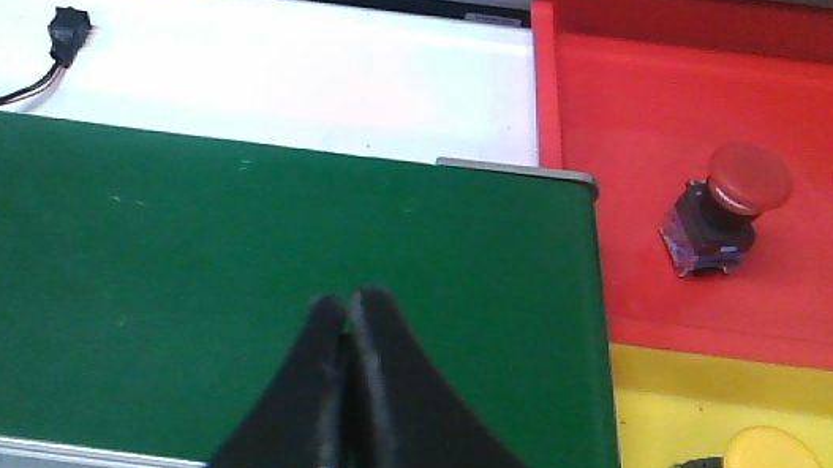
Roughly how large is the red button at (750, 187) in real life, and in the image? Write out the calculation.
Physical size: about 3.6 cm
Opposite edges: (750, 144), (750, 215)
Size in the image = 215 - 144 = 71 px
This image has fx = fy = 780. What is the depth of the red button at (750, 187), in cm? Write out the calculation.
Depth = focal length * physical size / size in the image = 780 * 3.6 / 71 = 39.5 cm
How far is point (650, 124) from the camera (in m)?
0.488
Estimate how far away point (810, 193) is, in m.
0.461
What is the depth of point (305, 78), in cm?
49.6
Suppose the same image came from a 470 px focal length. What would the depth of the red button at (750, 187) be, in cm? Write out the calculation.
Depth = focal length * physical size / size in the image = 470 * 3.6 / 71 = 23.8 cm
